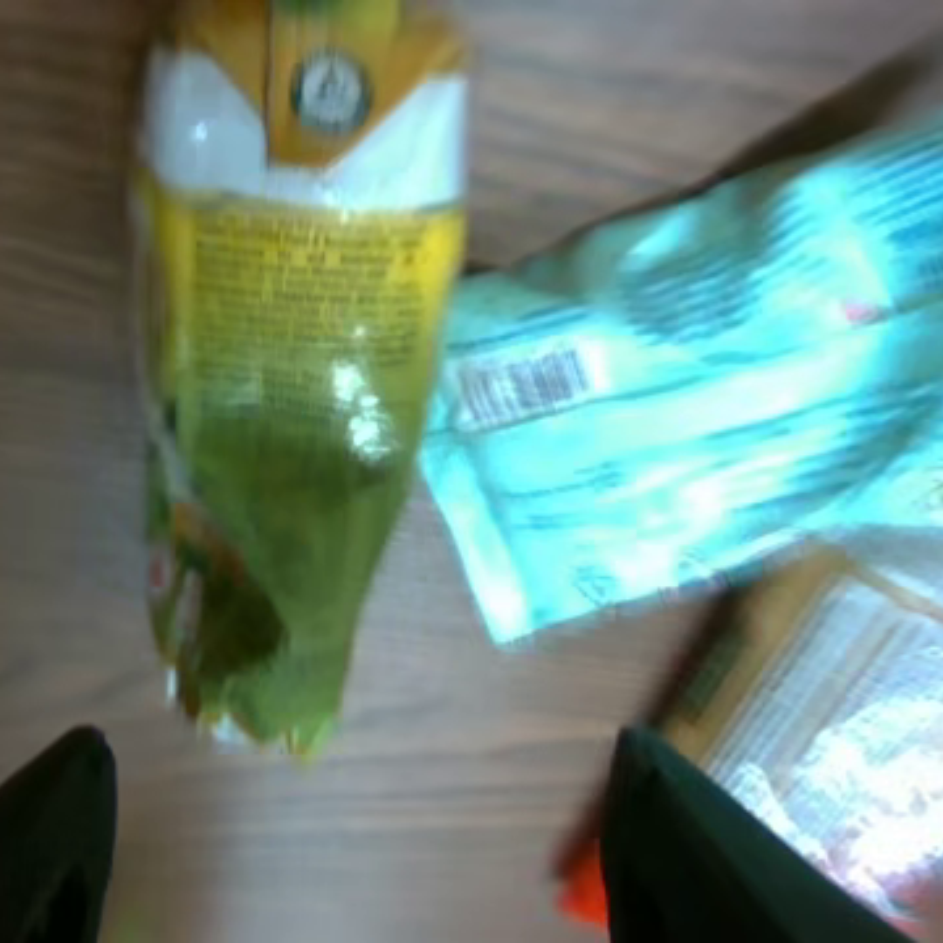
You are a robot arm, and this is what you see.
Image-frame vertical shift to point the gripper at the barcode: up
Image-frame vertical shift to point the gripper at the teal packet: up
the barcode distance from lens (meters): 0.164
